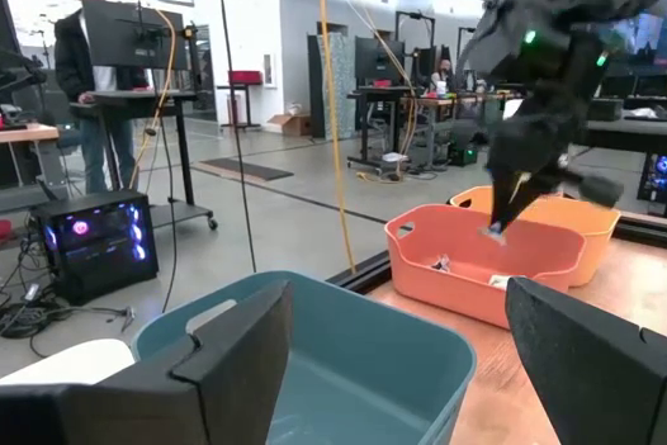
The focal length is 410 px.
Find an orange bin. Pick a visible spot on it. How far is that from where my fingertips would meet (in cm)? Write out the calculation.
Where the fingertips would meet: at (396, 293), depth: about 11.0 cm
Orange bin: at (495, 263), depth: about 53.1 cm
Ahead = object depth - fingertip depth = 53.1 - 11.0 = 42.1 cm
Right of the fingertips: about 16.7 cm
Down from the fingertips: about 3.5 cm
Distance = sqrt(ahead^2 + right^2 + down^2) = sqrt(42.1^2 + 16.7^2 + 3.5^2) = 45.4 cm
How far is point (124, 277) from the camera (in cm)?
192.4
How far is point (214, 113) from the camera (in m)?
4.809
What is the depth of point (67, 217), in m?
1.687
